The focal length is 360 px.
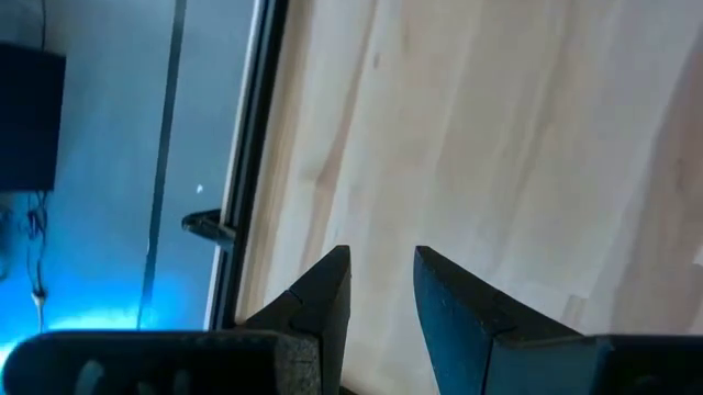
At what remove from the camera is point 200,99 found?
63.10 inches

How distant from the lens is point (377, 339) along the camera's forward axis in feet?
1.114

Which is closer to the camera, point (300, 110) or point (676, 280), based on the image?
point (676, 280)

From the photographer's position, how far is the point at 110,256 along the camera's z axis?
2057 mm

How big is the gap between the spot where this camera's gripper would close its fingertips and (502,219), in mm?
201

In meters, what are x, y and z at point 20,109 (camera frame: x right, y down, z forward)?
(-1.859, -0.511, 1.963)

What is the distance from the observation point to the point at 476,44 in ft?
0.910

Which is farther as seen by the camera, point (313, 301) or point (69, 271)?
point (69, 271)

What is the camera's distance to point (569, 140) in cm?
25.5

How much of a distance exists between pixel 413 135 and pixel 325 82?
4.05 inches

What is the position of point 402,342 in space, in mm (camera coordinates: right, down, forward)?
(45, 131, 328)

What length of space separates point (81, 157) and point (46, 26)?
0.825 meters

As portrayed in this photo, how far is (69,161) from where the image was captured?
7.091ft

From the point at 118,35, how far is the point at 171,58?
17.68 inches

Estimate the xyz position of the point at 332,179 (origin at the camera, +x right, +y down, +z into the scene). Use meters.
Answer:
(-0.021, -0.021, 0.347)

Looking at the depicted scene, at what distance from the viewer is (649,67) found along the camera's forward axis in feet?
0.757

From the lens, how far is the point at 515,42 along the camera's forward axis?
26.5 centimetres

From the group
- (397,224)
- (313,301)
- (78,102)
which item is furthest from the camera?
(78,102)

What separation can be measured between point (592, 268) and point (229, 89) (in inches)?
60.83

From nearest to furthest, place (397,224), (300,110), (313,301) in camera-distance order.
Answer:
(313,301) < (397,224) < (300,110)

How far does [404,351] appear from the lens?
32.7cm

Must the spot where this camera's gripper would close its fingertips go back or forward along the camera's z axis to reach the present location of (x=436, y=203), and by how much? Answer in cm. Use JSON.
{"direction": "forward", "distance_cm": 19.3}

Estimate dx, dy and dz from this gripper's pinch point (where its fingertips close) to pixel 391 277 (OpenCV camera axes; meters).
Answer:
(0.025, 0.051, 0.218)

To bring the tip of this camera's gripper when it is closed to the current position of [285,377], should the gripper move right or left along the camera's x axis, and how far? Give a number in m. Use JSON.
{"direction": "left", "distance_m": 0.017}

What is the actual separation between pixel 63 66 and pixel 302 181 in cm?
248.6

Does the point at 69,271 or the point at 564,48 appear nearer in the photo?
the point at 564,48

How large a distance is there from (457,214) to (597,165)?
0.104 m
